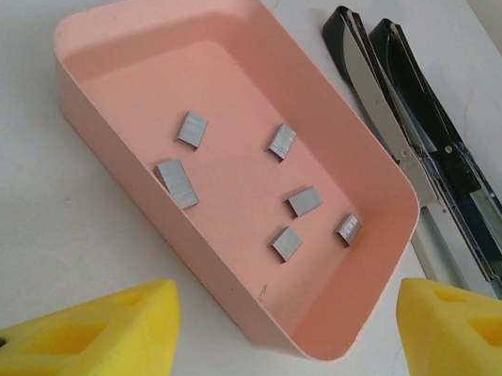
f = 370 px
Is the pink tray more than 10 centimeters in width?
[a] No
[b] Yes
[b]

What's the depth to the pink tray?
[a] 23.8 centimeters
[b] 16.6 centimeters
[a]

